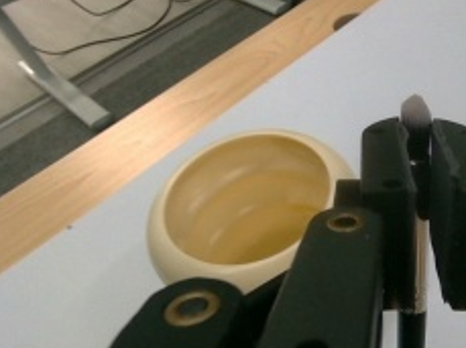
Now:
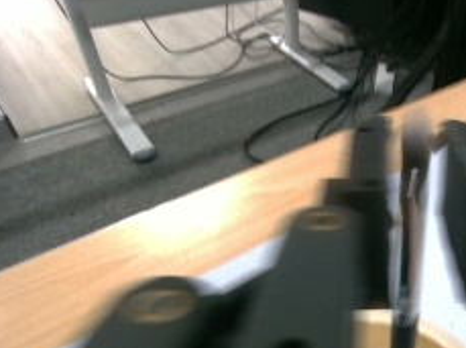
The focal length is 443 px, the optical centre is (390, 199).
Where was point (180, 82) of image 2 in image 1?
[115, 43]
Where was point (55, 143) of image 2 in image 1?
[12, 132]
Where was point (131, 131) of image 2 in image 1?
[82, 103]
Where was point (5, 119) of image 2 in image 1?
out of view
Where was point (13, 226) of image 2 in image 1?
hidden
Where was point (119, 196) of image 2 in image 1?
hidden
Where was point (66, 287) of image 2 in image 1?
[38, 209]
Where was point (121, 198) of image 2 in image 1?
hidden
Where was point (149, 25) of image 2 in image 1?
out of view
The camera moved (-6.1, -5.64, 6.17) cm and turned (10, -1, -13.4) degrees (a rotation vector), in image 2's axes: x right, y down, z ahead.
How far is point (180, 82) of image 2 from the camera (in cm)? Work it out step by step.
Same point in image 1: (115, 43)
Lens distortion: small
Without the rotation = (115, 43) rotated by (-10, 1, 13.4) degrees = (172, 72)
Disparity in y = 72 - 82 = -10 px
Pixels from centre = 72 - 199 = -127 px
Depth = (focal length * move down - pixels from centre * move ahead) / disparity = (443 * (-5.64) - (-127) * 6.17) / (-10) = (-2498.52 - (-783.59)) / (-10) = -1714.93 / (-10) = 171.5 cm
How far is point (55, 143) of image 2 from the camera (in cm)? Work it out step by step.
Same point in image 1: (12, 132)
Lens distortion: too large to triangulate
Depth by eye ≈ 136.9 cm
